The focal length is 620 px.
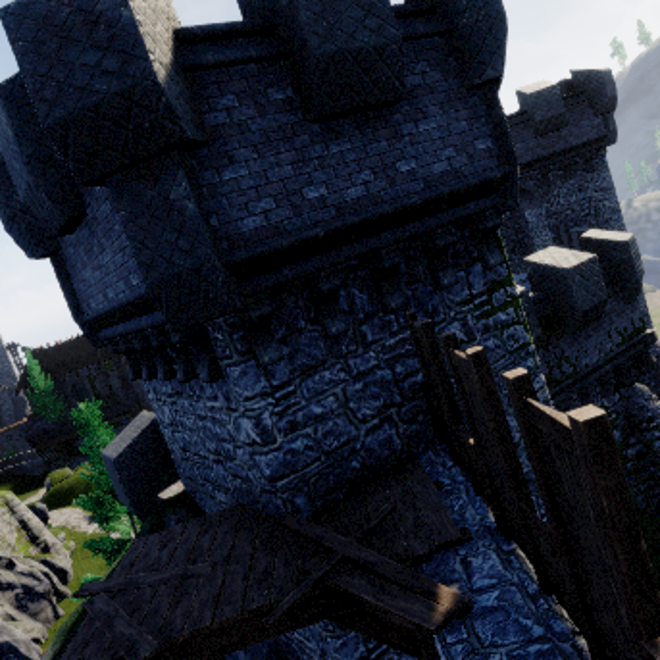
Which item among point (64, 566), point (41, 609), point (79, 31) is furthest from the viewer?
point (64, 566)

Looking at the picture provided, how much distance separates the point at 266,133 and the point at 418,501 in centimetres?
457

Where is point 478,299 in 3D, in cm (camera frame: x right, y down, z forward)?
(225, -47, 929)

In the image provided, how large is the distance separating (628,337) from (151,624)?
16.7m

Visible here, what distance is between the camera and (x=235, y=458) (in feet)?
27.7

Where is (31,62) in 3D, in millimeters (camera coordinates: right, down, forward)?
(-2965, -2667, 6199)

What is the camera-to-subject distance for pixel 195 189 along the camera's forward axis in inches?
262

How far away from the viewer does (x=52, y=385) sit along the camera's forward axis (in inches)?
2519

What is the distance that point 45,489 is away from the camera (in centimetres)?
5134

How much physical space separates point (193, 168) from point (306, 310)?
222 centimetres

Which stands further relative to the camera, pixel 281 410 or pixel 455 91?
pixel 455 91

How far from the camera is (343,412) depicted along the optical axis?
799 centimetres

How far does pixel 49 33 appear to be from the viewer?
6.10 metres

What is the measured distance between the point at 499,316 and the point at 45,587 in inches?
979

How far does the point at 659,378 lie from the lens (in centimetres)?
2752

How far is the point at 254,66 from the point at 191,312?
294cm

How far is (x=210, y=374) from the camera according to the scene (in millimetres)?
7551

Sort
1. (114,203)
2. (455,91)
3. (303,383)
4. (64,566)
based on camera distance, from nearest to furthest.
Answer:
(114,203)
(303,383)
(455,91)
(64,566)

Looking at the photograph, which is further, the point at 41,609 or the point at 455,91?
the point at 41,609

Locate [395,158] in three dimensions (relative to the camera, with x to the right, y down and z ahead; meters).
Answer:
(0.86, -2.25, 8.06)

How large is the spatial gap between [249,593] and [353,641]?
233 centimetres

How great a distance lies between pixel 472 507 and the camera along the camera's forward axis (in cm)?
663
